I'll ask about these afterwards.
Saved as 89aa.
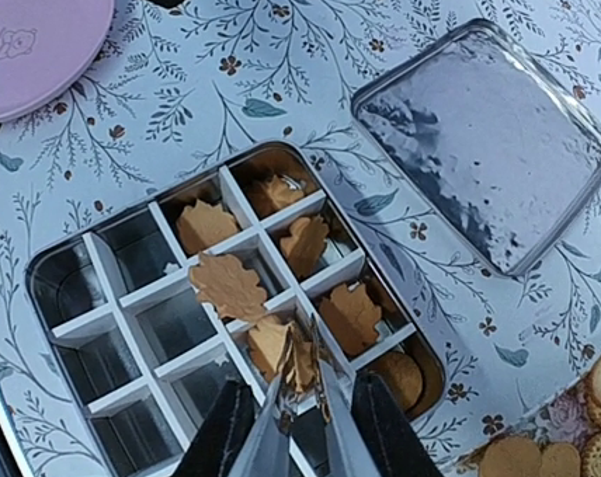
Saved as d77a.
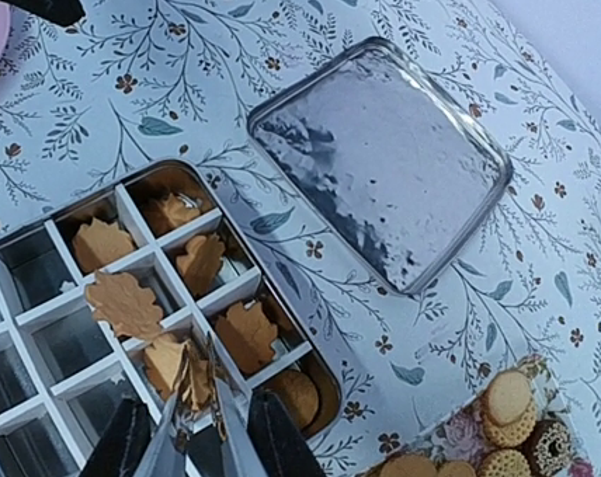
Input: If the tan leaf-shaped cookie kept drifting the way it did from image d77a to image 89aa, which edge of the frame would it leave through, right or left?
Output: Right.
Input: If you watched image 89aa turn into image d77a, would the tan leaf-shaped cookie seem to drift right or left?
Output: Left.
